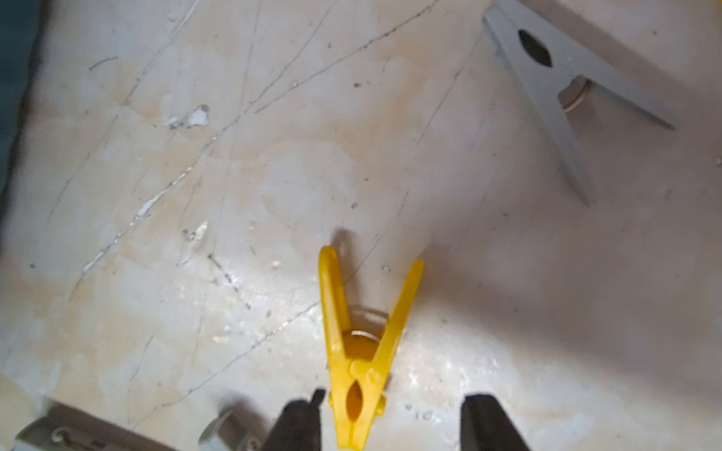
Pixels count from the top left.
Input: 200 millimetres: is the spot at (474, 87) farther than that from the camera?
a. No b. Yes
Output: a
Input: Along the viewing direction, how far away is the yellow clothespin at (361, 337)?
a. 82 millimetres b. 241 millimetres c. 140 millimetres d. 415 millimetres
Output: c
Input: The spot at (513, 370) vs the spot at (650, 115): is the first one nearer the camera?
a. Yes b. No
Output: b
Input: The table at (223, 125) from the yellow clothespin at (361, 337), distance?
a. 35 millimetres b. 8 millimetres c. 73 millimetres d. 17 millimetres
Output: c
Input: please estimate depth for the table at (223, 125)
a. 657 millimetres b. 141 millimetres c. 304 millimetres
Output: b
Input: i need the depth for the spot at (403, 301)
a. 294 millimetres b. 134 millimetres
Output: b
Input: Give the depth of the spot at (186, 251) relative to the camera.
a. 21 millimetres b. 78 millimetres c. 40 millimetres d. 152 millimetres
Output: d
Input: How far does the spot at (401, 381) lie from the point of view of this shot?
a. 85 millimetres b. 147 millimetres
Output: b
